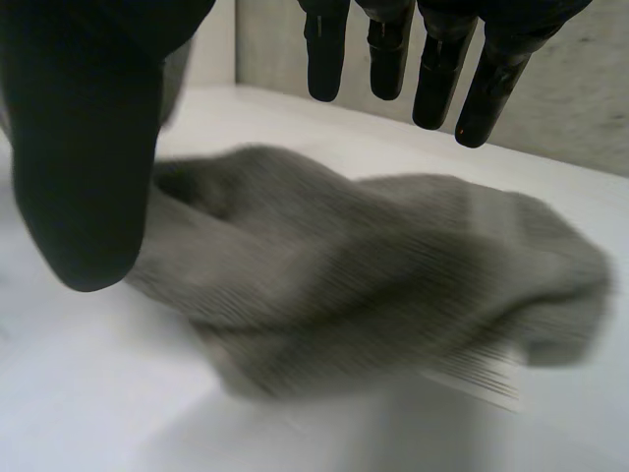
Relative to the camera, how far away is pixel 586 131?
22.31 inches

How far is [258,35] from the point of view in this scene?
886 millimetres

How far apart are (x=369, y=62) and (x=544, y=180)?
394mm

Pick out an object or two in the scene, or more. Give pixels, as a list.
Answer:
- towel (373, 265)

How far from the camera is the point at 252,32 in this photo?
89.5 cm

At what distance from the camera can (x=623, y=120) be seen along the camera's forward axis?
1.760ft

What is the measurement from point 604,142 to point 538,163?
91 millimetres

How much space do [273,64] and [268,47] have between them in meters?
0.04

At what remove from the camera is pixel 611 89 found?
1.752ft

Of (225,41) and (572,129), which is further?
(225,41)

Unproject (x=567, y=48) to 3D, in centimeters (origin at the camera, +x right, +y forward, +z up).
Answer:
(36.8, 54.9, 26.4)

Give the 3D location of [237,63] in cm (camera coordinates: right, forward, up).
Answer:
(-18.1, 94.8, 41.6)

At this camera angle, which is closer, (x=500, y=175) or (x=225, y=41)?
(x=500, y=175)

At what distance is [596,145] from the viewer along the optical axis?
1.851 feet

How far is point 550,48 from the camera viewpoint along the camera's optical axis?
56.1 centimetres

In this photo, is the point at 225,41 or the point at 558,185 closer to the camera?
the point at 558,185

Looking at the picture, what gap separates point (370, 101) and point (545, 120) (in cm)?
31.3

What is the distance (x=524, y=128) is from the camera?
616 millimetres
